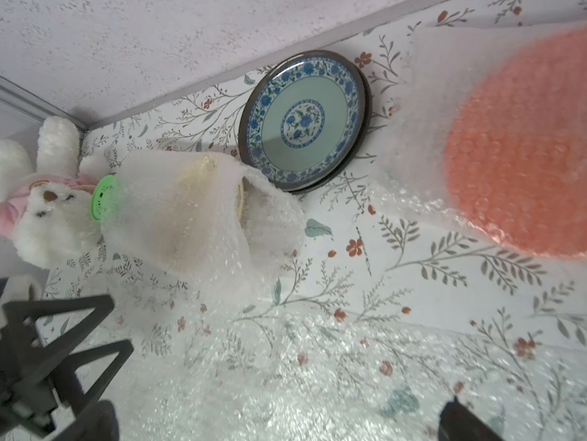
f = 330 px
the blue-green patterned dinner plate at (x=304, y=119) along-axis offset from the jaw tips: 0.32 metres
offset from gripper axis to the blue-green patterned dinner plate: right by 0.03 metres and up by 0.03 metres
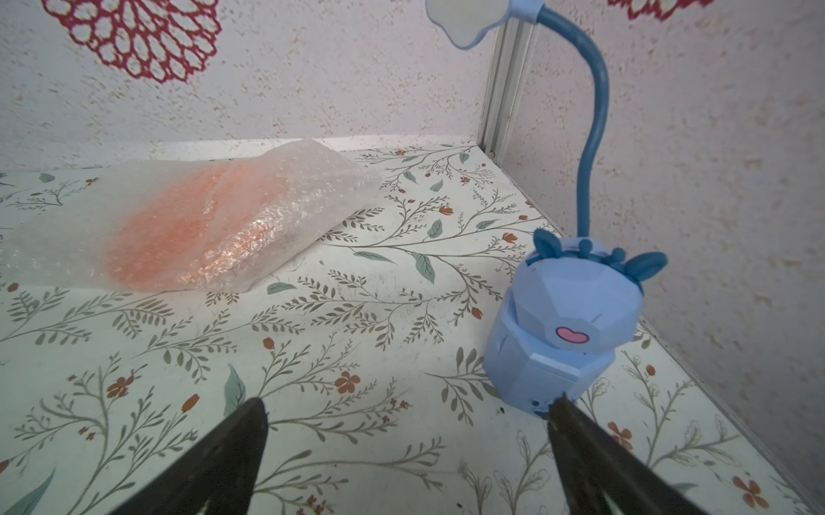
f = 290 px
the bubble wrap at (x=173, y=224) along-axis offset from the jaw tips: 0.16 metres
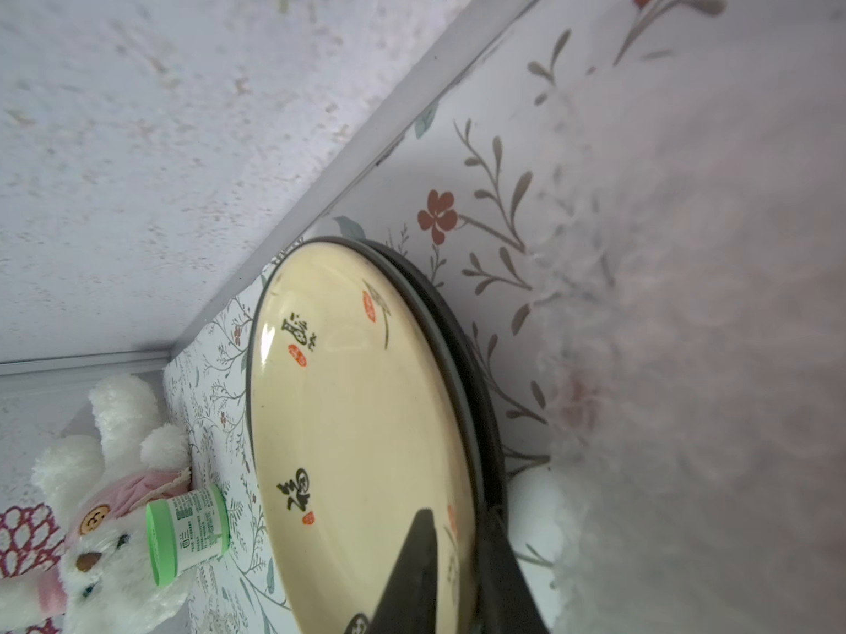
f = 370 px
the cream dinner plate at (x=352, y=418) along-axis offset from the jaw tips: 0.06 metres
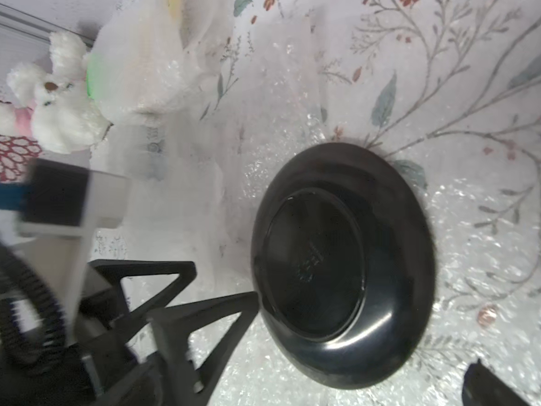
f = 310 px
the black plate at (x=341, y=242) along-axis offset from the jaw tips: 0.10 metres
